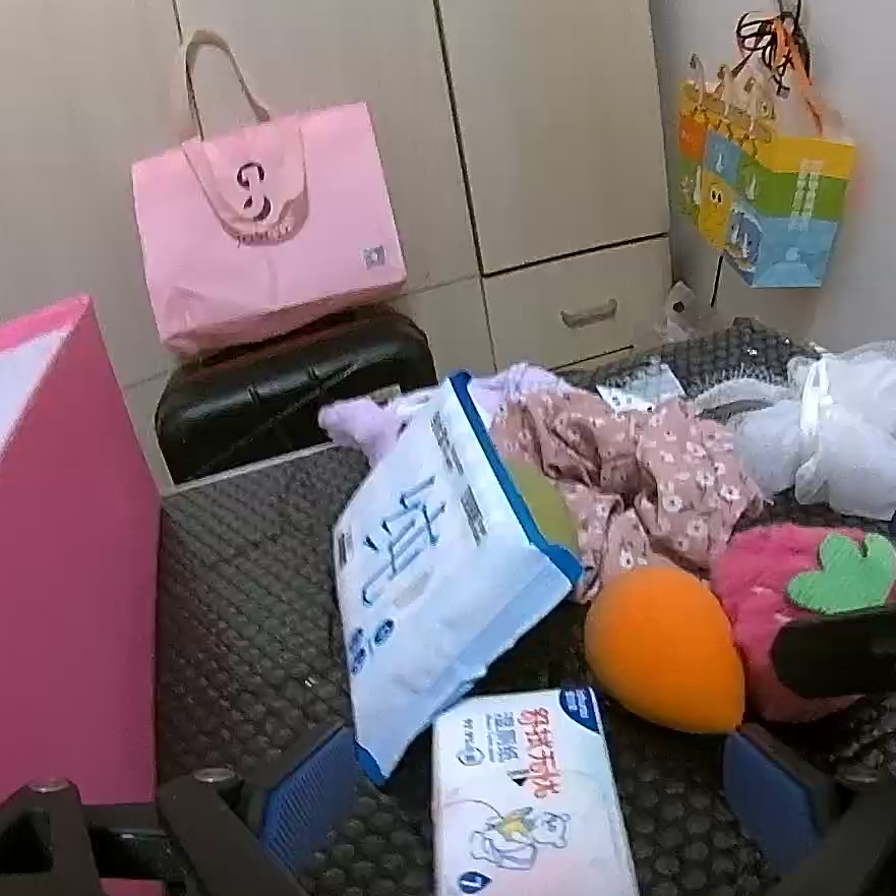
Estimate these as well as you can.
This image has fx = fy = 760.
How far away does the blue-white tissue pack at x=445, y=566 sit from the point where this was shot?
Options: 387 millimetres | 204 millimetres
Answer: 204 millimetres
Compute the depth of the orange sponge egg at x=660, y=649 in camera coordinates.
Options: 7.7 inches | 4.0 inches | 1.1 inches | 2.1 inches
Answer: 7.7 inches
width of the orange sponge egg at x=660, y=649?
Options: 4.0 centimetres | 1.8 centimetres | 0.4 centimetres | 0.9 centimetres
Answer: 4.0 centimetres
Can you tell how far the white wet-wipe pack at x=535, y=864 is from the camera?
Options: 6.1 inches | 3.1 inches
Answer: 6.1 inches
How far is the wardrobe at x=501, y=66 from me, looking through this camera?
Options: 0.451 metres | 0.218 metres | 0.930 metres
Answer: 0.930 metres
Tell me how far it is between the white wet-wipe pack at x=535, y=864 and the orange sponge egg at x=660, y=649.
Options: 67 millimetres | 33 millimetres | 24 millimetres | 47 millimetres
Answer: 67 millimetres
